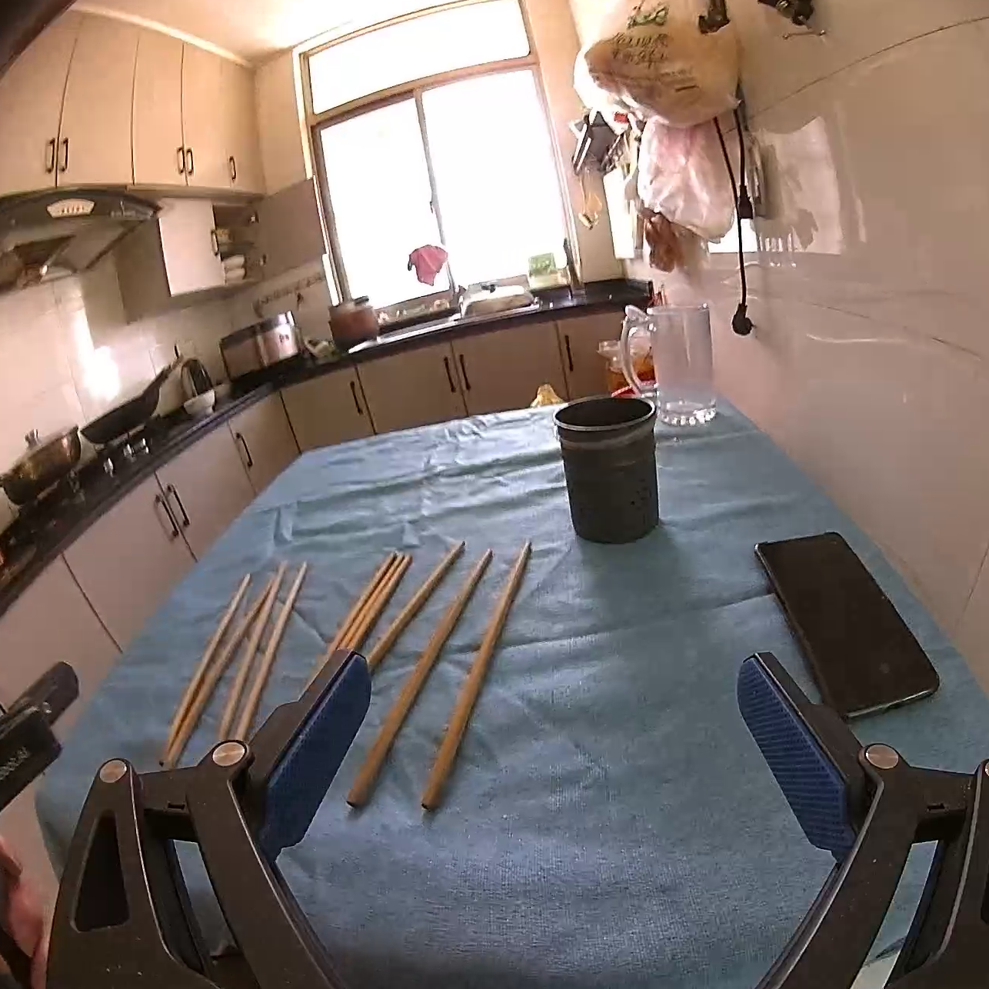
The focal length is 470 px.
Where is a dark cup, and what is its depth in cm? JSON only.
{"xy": [607, 435], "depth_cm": 33.1}
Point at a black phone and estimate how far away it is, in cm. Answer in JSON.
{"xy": [867, 664], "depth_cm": 21.5}
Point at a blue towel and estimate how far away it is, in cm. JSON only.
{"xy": [615, 834], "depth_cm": 17.5}
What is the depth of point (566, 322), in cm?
149.8
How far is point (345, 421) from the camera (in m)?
1.65
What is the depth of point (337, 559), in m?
0.42
